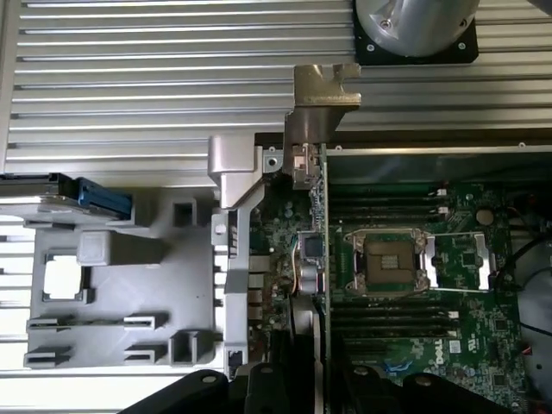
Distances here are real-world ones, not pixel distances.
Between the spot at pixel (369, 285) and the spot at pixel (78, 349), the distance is 35 centimeters.
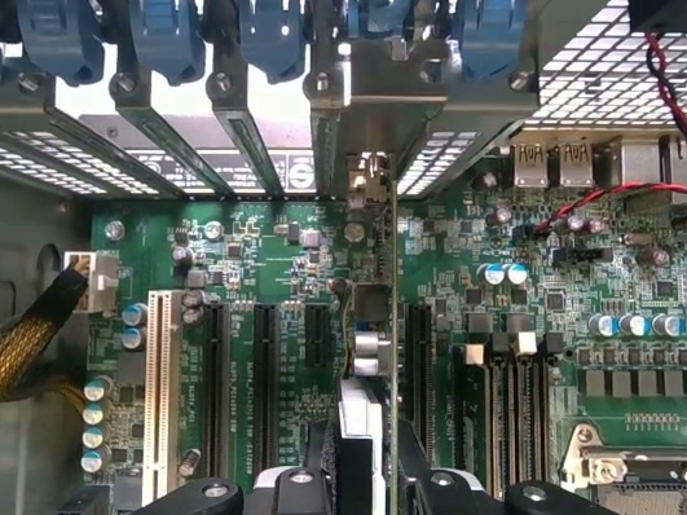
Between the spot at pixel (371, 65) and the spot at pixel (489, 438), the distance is 16 centimeters.
